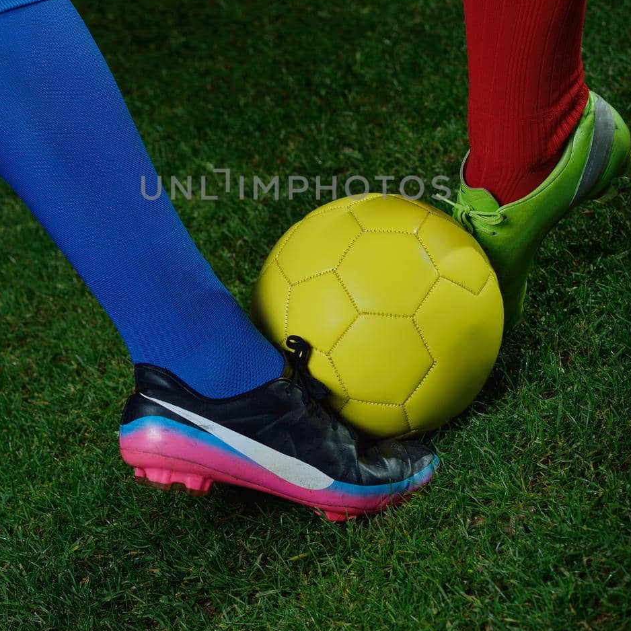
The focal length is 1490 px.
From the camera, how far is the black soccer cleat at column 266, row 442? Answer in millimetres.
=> about 1261 mm
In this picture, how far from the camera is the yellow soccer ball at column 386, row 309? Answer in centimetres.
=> about 131.5 cm
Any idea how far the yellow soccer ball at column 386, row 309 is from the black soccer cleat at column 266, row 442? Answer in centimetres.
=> about 16.0 cm
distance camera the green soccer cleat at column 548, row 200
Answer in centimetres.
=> about 140.1 cm
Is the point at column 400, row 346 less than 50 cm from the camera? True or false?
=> false
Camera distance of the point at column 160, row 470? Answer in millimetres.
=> about 1246 mm
